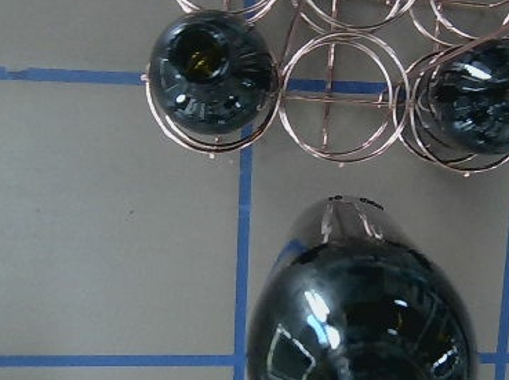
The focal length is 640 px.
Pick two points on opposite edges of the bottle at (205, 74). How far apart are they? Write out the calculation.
True size ≈ 7.1 cm
Edges: (152, 92), (270, 53)
Size in pixels = √((270 − 152)² + (92 − 53)²) = 124 px
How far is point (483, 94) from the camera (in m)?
0.369
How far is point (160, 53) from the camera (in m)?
0.357
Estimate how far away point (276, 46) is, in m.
0.522
